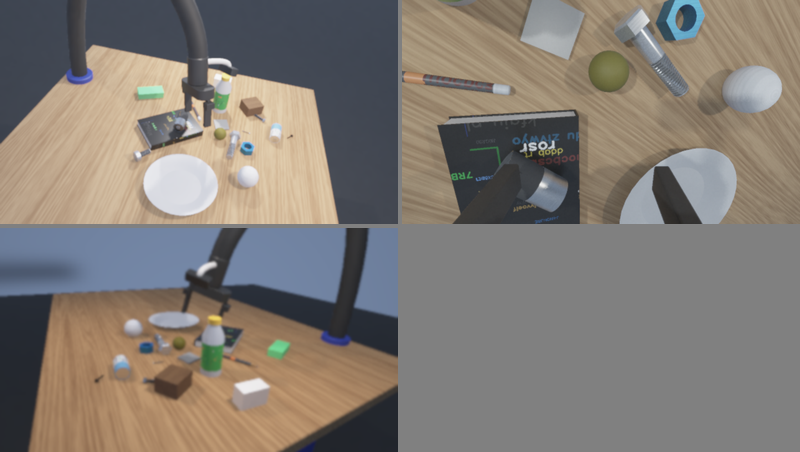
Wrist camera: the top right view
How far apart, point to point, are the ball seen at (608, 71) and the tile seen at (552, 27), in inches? about 2.6 inches
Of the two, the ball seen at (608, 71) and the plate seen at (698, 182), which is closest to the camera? the ball
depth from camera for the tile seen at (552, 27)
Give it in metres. about 0.175 metres
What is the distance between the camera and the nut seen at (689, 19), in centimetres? about 20.2 centimetres
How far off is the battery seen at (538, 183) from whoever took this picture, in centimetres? about 16.8 centimetres
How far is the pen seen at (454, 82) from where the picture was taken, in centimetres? about 16.4 centimetres
